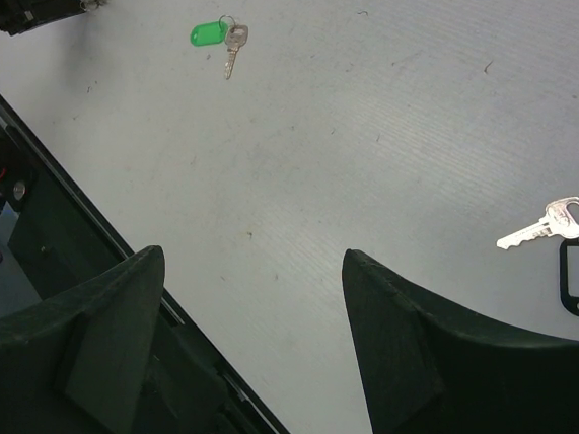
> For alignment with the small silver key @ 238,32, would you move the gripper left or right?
Left.
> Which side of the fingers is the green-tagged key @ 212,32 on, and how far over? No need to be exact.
5 centimetres to the left.
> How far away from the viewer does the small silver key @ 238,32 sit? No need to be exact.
~39 centimetres.
